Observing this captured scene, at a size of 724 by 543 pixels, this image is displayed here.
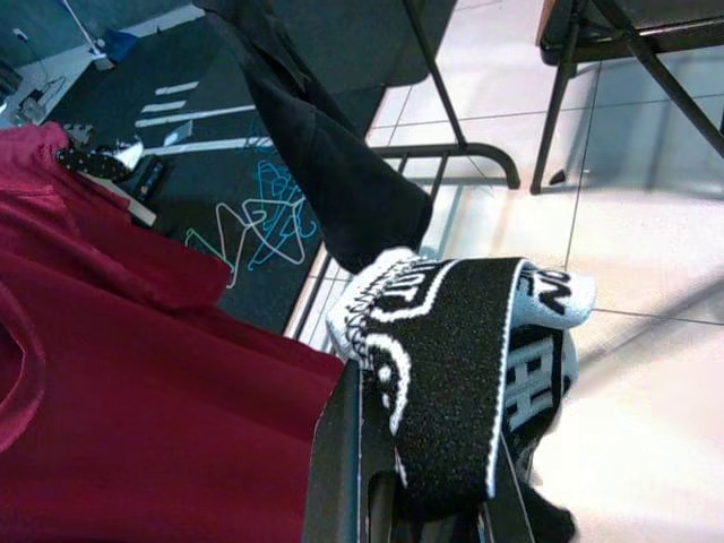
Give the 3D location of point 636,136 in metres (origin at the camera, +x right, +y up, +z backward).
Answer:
(0.642, 0.322, -1.083)

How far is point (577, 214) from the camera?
40.98 inches

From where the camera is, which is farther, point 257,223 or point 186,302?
point 257,223

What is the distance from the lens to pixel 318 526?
0.064 meters

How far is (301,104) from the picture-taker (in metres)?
0.405

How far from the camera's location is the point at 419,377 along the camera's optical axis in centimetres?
6.8

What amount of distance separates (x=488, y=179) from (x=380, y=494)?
47.43 inches

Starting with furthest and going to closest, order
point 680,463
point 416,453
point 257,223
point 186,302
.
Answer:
point 257,223, point 680,463, point 186,302, point 416,453

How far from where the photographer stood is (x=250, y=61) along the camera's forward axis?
1.252 ft

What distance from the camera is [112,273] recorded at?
1.438ft

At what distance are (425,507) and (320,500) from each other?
0.051 ft

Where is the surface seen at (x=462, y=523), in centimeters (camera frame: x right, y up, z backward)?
(1.3, -3.4, -6.1)

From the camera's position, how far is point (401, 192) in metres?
0.513

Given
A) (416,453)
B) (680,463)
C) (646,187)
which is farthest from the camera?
(646,187)

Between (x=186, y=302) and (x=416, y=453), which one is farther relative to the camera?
(x=186, y=302)

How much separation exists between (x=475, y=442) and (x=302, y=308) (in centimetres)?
118.1

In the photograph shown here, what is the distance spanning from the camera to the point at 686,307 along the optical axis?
85.1cm

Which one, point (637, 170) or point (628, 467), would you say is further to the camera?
point (637, 170)

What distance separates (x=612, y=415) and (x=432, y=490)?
0.898 metres

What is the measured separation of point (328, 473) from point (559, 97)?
93.7 centimetres

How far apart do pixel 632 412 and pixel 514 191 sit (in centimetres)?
57.4

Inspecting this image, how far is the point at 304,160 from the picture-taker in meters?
0.427

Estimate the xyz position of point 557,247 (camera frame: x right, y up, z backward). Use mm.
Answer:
(426, 54, -1021)
